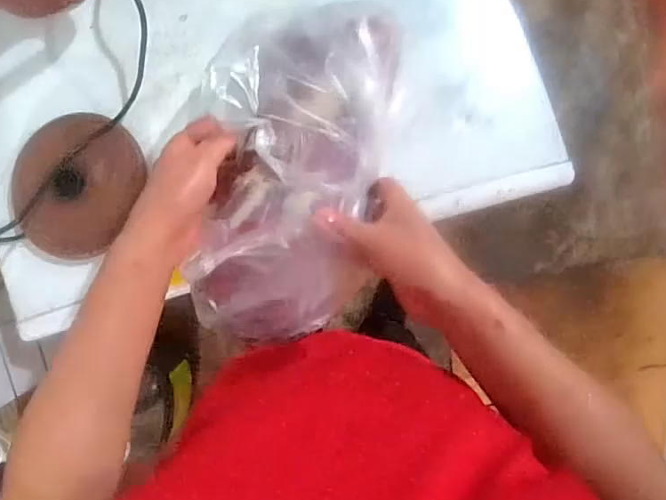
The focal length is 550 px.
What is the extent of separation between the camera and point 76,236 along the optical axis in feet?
1.731

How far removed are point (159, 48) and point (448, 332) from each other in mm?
407

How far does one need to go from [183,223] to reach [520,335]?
27.8 cm

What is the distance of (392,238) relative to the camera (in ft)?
1.433

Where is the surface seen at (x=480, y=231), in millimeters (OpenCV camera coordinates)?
(422, -60, 1530)

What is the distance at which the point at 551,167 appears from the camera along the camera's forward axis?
579 mm

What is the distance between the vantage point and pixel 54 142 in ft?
1.706

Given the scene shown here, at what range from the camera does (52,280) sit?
21.21 inches

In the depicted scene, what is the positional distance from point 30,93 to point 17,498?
441 millimetres

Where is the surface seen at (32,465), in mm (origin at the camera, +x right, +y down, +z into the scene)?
(-213, 154, 331)

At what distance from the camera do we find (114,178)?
524 mm

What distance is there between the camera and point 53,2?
1.737 ft

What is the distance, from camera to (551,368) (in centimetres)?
39.4

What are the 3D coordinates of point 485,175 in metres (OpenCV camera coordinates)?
(0.163, -0.080, 0.565)

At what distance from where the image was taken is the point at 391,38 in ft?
1.551
